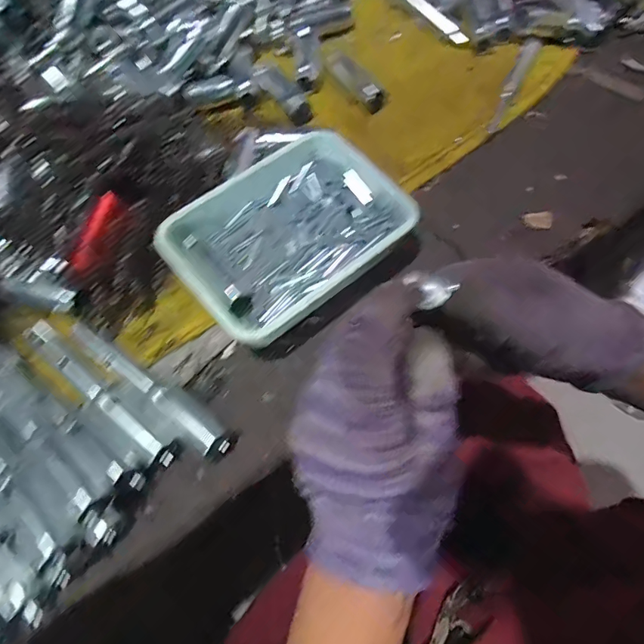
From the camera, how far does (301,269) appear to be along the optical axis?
14.54 inches

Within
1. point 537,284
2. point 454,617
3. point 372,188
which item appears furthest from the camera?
point 372,188

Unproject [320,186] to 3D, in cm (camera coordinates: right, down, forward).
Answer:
(-0.2, -11.5, 38.3)

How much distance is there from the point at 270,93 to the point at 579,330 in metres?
0.357

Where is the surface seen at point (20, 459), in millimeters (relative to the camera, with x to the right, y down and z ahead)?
(-183, 84, 273)

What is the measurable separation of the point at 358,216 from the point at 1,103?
31.2cm

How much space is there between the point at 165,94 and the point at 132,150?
2.63 inches

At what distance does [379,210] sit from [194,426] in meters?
0.216

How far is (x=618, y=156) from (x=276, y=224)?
380mm

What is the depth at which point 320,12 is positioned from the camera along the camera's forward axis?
1.582ft

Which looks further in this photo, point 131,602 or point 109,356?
point 131,602

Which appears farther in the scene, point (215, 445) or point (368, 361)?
point (215, 445)

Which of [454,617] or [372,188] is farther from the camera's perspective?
[372,188]

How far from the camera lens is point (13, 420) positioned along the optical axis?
296 millimetres

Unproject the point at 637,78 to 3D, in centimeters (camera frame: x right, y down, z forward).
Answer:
(33.1, -25.6, 47.3)

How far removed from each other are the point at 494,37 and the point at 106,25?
0.391 m

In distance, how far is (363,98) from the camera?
0.438 meters

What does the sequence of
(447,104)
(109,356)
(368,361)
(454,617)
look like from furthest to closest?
1. (447,104)
2. (109,356)
3. (454,617)
4. (368,361)

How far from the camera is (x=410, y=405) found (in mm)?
188

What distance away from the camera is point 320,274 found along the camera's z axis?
0.366 m

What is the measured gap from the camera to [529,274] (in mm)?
246

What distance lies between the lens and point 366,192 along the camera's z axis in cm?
37.3

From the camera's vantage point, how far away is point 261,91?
43.9 centimetres
